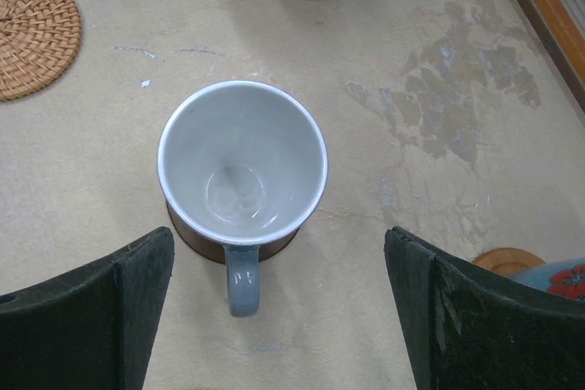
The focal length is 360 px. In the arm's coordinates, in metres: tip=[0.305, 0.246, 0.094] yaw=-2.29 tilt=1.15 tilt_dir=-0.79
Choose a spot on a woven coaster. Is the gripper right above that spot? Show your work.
Woven coaster: at (2, 36)
Going straight down, the gripper lands at: (278, 234)
Gap right in the image ≈ -0.166 m
Gap up in the image ≈ 0.130 m
Image right, in the arm's axes = (cos(yaw), sin(yaw)) = (cos(-2.29), sin(-2.29)) = (-0.659, -0.752)
Image up, in the arm's axes = (-sin(yaw), cos(yaw)) = (0.752, -0.659)
Move = gap right × image right + gap up × image up = -0.166 × (-0.659, -0.752) + 0.130 × (0.752, -0.659) = (0.207, 0.039) m
Target = tip + move = (0.305, 0.246) + (0.207, 0.039) = (0.512, 0.285) m
Distance to move = √(0.207² + 0.039²) = 0.211 m
Lined up (within 0.02 m)? 0.211 ≥ 0.02, so no
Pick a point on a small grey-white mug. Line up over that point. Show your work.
Small grey-white mug: at (243, 154)
Going straight down, the gripper lands at: (278, 234)
Gap right in the image ≈ -0.013 m
Gap up in the image ≈ 0.053 m
Image right, in the arm's axes = (cos(yaw), sin(yaw)) = (cos(-2.29), sin(-2.29)) = (-0.659, -0.752)
Image up, in the arm's axes = (-sin(yaw), cos(yaw)) = (0.752, -0.659)
Move = gap right × image right + gap up × image up = -0.013 × (-0.659, -0.752) + 0.053 × (0.752, -0.659) = (0.048, -0.025) m
Target = tip + move = (0.305, 0.246) + (0.048, -0.025) = (0.353, 0.221) m
Distance to move = √(0.048² + (-0.025)²) = 0.054 m
Already lined up (within 0.02 m)? 0.054 ≥ 0.02, so no
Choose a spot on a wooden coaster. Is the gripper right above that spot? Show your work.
Wooden coaster: at (506, 261)
Going straight down, the gripper lands at: (278, 234)
Gap right in the image ≈ 0.177 m
Gap up in the image ≈ -0.005 m
Image right, in the arm's axes = (cos(yaw), sin(yaw)) = (cos(-2.29), sin(-2.29)) = (-0.659, -0.752)
Image up, in the arm's axes = (-sin(yaw), cos(yaw)) = (0.752, -0.659)
Move = gap right × image right + gap up × image up = 0.177 × (-0.659, -0.752) + (-0.005) × (0.752, -0.659) = (-0.120, -0.130) m
Target = tip + move = (0.305, 0.246) + (-0.120, -0.130) = (0.185, 0.116) m
Distance to move = √((-0.120)² + (-0.130)²) = 0.177 m
Lined up (within 0.02 m)? 0.177 ≥ 0.02, so no
